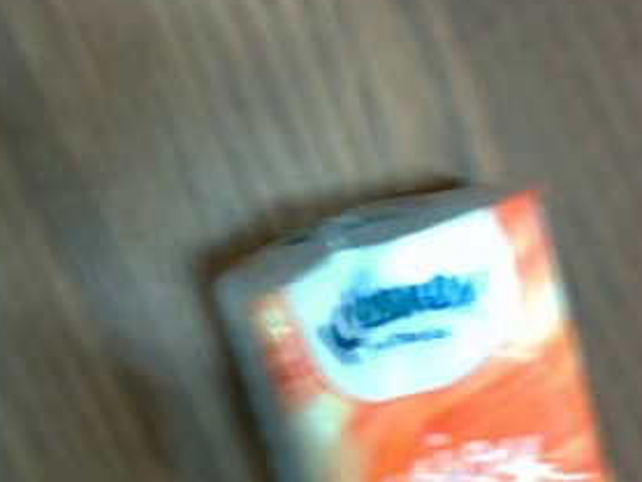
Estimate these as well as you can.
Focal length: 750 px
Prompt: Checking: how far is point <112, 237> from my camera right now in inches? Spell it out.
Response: Five inches

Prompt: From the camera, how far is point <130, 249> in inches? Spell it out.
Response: Five inches

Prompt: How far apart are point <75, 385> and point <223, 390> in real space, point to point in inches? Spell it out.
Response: One inch

